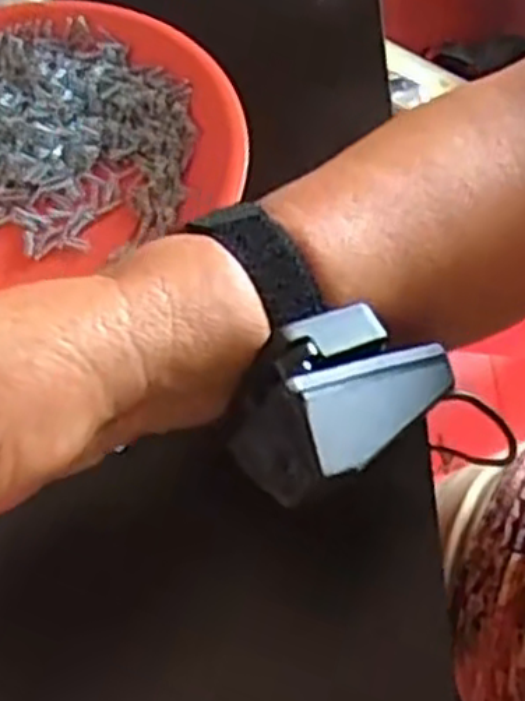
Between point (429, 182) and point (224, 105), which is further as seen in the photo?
point (224, 105)

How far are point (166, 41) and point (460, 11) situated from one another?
53.4 cm

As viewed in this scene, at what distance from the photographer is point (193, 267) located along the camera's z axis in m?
0.258

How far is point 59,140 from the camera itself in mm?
403

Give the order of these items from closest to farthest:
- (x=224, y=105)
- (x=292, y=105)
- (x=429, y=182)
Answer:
1. (x=429, y=182)
2. (x=224, y=105)
3. (x=292, y=105)

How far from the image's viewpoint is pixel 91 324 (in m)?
0.241

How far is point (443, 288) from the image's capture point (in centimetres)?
29.6

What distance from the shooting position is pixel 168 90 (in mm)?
402

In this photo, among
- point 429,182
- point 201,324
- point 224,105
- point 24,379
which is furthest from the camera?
point 224,105

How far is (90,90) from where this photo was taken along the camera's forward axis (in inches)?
16.05

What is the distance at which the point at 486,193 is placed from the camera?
0.297m

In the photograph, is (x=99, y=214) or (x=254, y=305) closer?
(x=254, y=305)

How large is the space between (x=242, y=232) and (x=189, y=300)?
3.1 centimetres

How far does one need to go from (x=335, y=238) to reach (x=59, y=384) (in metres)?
0.095

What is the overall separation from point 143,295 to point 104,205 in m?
0.154

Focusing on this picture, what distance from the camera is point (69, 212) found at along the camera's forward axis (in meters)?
0.393

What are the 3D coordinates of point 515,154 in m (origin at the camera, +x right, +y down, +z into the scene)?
(0.084, -0.065, 0.302)

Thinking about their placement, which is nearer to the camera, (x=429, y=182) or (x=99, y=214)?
(x=429, y=182)

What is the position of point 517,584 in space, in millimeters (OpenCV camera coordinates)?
(101, 92, 383)

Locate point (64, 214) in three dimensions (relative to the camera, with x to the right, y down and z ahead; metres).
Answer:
(-0.084, -0.058, 0.393)

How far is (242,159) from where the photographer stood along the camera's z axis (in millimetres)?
374

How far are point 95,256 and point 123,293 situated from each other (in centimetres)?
14.0

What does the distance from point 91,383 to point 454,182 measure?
0.135 metres
